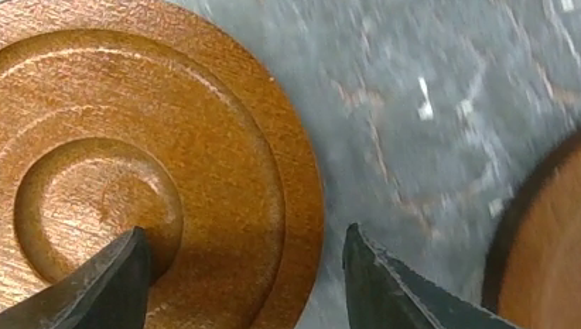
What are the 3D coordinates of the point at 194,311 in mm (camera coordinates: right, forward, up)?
(-25, 154, -37)

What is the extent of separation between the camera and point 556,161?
15.6cm

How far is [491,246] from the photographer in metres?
0.164

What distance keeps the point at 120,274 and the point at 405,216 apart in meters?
0.078

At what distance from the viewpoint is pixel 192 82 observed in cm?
14.5

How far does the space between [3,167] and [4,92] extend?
1.8cm

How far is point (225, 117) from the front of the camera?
147 millimetres

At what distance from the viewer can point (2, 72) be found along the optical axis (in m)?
0.140

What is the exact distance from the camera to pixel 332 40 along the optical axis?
153 millimetres

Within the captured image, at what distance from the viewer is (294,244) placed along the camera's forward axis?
0.500 feet

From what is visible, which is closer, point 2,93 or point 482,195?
point 2,93

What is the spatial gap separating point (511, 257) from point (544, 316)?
18mm

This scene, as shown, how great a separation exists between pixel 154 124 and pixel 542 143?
3.87 inches

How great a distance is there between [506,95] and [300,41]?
5.4cm

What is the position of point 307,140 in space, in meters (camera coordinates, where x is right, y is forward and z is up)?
(0.004, 0.149, 0.006)

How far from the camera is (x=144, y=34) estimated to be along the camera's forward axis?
0.462 feet

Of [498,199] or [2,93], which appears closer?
[2,93]

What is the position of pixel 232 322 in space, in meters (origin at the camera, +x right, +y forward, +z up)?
(-0.015, 0.155, -0.040)

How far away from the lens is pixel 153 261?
0.497ft
